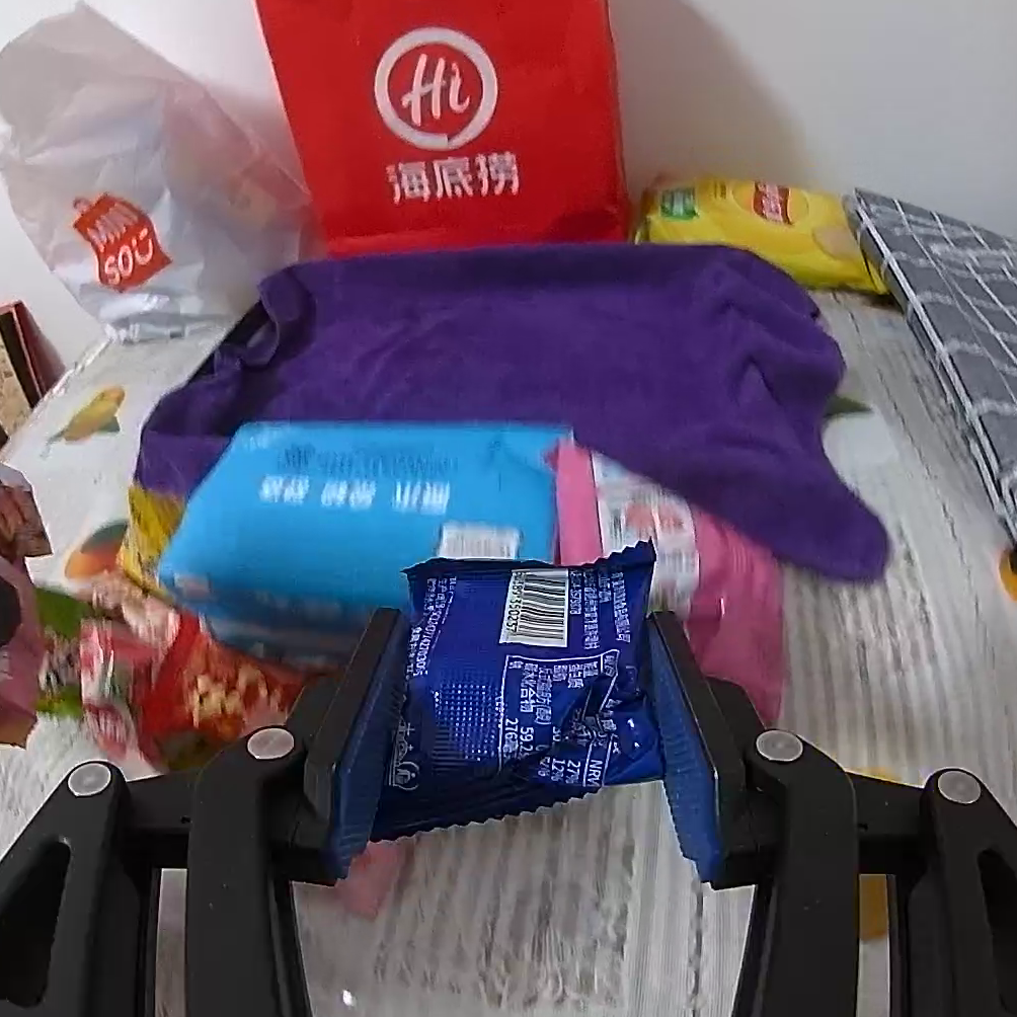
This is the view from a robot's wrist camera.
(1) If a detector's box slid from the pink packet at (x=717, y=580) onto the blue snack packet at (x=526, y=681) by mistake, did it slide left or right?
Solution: Left.
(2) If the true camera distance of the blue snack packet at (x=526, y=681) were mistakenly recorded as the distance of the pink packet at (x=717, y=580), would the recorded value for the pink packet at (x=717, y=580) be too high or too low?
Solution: Too low.
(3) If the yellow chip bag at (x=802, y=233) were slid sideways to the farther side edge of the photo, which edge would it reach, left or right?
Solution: Left.
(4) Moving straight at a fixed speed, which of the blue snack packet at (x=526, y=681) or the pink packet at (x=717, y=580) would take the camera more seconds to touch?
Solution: The pink packet.
